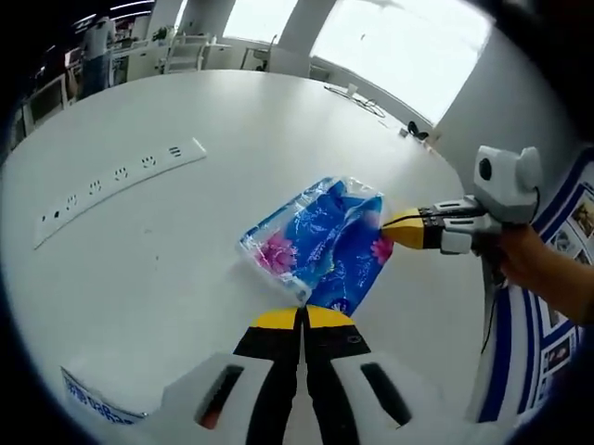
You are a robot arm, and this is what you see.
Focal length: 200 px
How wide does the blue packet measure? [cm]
roughly 9.9 cm
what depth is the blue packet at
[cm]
roughly 14.6 cm
